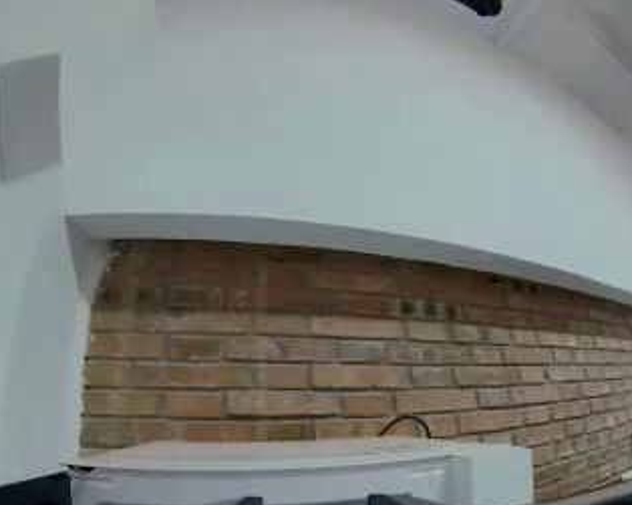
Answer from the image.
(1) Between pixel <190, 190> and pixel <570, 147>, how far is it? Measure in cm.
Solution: 144.6
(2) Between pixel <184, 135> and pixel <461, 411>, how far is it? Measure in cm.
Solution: 89.2
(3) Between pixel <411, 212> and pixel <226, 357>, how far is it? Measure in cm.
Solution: 50.7
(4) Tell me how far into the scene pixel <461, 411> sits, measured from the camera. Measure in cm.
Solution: 62.1
